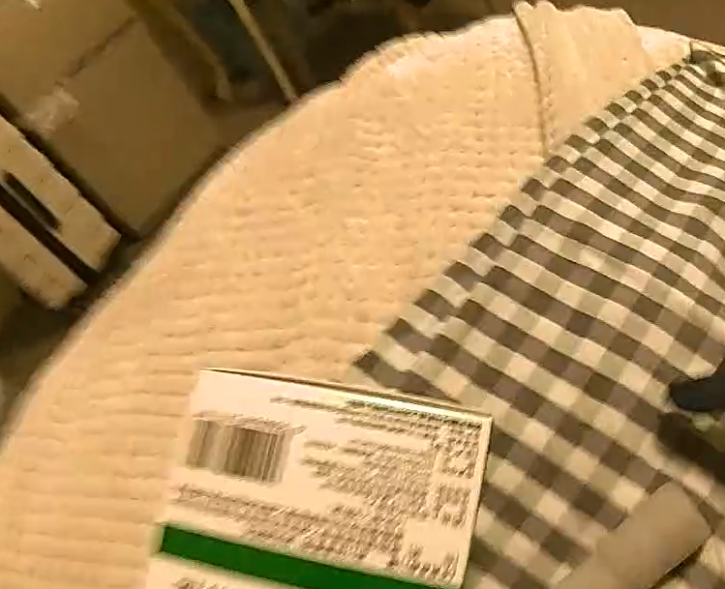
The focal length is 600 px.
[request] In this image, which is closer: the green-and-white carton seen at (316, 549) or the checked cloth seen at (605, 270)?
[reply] I'd say the green-and-white carton.
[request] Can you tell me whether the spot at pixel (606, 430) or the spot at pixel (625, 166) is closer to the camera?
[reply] It's the spot at pixel (606, 430).
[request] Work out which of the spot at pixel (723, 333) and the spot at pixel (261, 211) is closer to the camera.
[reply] That's the spot at pixel (723, 333).
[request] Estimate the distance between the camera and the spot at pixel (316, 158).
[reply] I'd say 32.8 cm.
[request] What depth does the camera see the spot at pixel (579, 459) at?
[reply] About 19.3 cm.
